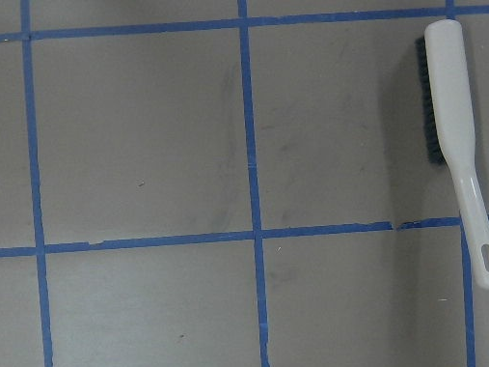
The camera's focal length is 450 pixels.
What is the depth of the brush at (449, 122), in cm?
45.9
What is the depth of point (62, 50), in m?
0.49
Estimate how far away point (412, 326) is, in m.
0.52
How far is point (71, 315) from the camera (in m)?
0.50
